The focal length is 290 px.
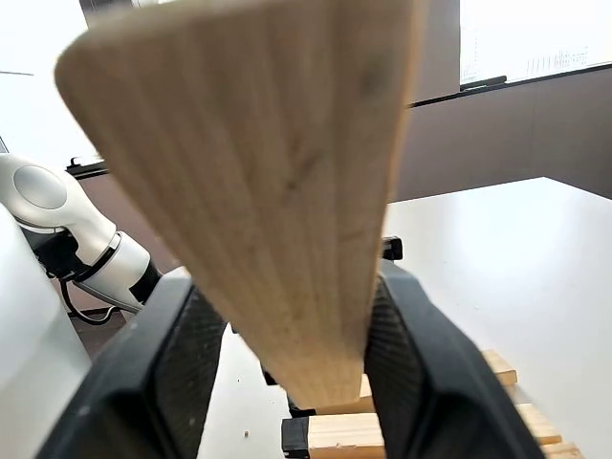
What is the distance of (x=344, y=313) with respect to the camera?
64 mm

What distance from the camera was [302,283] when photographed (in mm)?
57

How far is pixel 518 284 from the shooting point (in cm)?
43.6

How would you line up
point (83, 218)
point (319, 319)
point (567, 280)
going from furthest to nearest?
1. point (567, 280)
2. point (83, 218)
3. point (319, 319)

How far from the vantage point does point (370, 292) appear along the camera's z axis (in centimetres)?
6.1

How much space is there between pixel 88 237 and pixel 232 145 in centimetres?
39.8

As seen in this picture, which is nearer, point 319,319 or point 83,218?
point 319,319

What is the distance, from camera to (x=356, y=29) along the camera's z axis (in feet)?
0.107

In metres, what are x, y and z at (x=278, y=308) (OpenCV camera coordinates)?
(-0.005, 0.013, 0.062)

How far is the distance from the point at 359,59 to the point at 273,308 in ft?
0.153

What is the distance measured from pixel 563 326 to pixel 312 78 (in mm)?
467

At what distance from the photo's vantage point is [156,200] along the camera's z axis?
0.043 metres

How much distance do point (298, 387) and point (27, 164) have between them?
0.370 meters

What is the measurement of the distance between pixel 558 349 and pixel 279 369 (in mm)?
392

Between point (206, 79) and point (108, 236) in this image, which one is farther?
point (108, 236)

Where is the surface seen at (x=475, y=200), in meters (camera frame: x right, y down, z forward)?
(0.456, -0.118, 0.753)

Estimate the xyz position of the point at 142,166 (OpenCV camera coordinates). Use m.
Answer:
(-0.021, -0.011, 0.040)

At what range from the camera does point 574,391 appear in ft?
0.924

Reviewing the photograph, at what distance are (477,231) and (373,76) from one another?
2.205ft

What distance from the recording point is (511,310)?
0.395 metres

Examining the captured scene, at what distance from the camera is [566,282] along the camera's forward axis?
0.419m

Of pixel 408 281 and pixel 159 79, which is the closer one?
pixel 159 79

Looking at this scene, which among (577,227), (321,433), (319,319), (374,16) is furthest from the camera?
(577,227)
